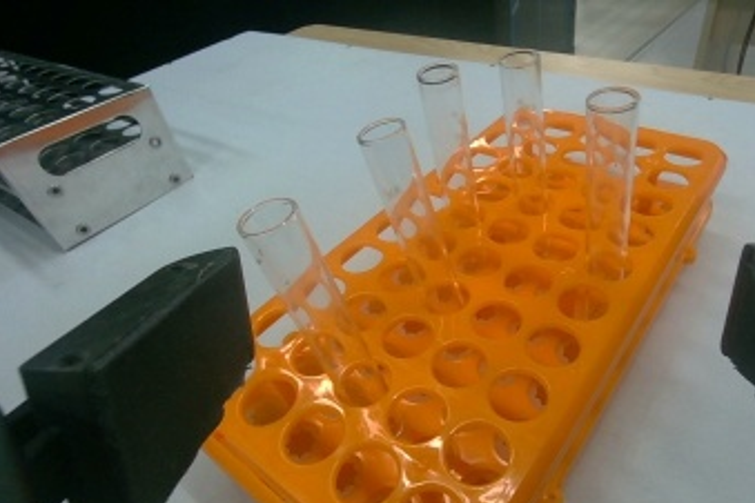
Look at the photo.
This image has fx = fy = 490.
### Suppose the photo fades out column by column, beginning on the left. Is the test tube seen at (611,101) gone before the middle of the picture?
No.

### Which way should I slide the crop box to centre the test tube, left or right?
Right.

